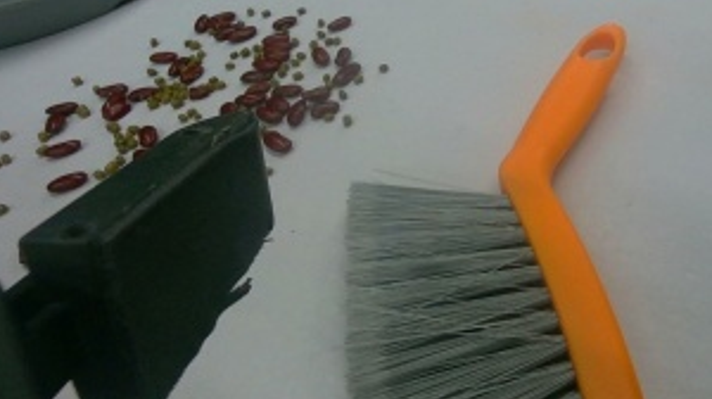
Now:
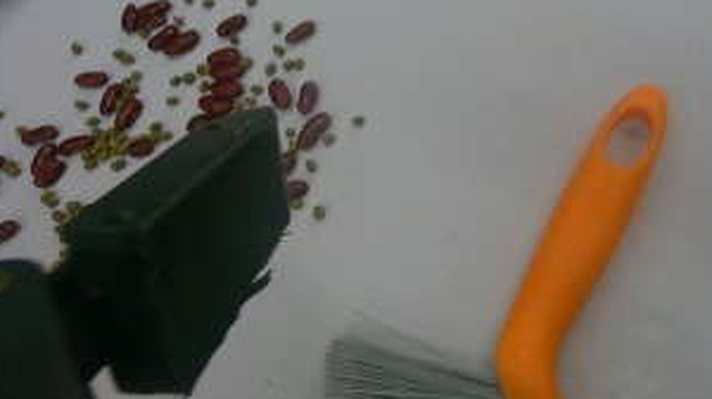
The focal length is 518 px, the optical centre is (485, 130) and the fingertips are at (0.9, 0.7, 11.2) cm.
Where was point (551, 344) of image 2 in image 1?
[549, 167]
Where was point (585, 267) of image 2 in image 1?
[571, 118]
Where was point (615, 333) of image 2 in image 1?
[601, 173]
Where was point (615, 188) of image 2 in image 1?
[590, 70]
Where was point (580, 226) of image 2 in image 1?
[565, 93]
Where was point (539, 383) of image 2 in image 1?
[540, 181]
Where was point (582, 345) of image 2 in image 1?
[573, 182]
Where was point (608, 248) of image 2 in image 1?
[589, 110]
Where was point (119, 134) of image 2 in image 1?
[181, 86]
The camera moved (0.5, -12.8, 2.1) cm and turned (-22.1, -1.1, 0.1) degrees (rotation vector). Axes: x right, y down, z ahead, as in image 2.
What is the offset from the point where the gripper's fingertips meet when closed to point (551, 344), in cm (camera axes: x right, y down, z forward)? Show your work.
In image 1: (549, 167)
Lens distortion: small
Corrected for the turn = (549, 167) rotated by (22.1, 1.1, -0.1) degrees = (563, -39)
Disparity in y = -39 - 344 = -383 px
Pixels from centre = -39 - 130 = -169 px
Depth = (focal length * move down - pixels from centre * move ahead) / disparity = (518 * (-12.8) - (-169) * 2.1) / (-383) = (-6630.4 - (-354.9)) / (-383) = -6275.5 / (-383) = 16.4 cm
Right of the camera = (x - centre x) * depth / focal length = (551 - 485) * 16.4 / 518 = 2.1 cm
Down from the camera = (y - centre y) * depth / focal length = (344 - 130) * 16.4 / 518 = 6.8 cm
Offset = (right, down, depth) - fingertips = (2.1, 6.8, 16.4) - (0.9, 0.7, 11.2) = (1.2, 6.1, 5.2) cm
Between the fingers? no
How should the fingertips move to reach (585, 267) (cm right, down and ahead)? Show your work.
In image 1: (571, 118)
Lens distortion: small
Corrected for the turn = (571, 118) rotated by (22.1, 1.1, -0.1) degrees = (589, -95)
Disparity in y = -95 - 267 = -362 px
Pixels from centre = -95 - 130 = -225 px
Depth = (focal length * move down - pixels from centre * move ahead) / disparity = (518 * (-12.8) - (-225) * 2.1) / (-362) = (-6630.4 - (-472.5)) / (-362) = -6157.9 / (-362) = 17.0 cm
Right of the camera = (x - centre x) * depth / focal length = (585 - 485) * 17.0 / 518 = 3.3 cm
Down from the camera = (y - centre y) * depth / focal length = (267 - 130) * 17.0 / 518 = 4.5 cm
Offset = (right, down, depth) - fingertips = (3.3, 4.5, 17.0) - (0.9, 0.7, 11.2) = (2.4, 3.8, 5.8) cm
Between the fingers? no
